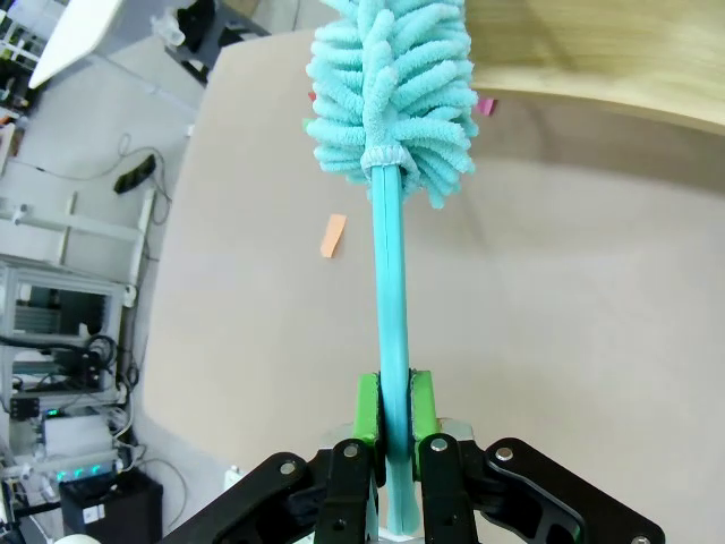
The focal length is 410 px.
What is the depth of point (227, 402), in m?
0.487
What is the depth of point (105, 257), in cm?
196.6
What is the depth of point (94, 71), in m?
2.454
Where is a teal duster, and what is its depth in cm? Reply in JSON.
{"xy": [391, 91], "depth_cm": 12.4}
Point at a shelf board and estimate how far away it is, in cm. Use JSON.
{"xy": [611, 56], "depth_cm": 20.8}
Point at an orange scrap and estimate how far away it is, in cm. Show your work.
Position in the image: (331, 235)
Edges: (326, 258), (340, 214)
Apparent size = √((340 − 326)² + (258 − 214)²) = 46 px
True size ≈ 5.0 cm
Depth = focal length × true size ÷ apparent size = 410 × 5.0 ÷ 46 = 44.6 cm
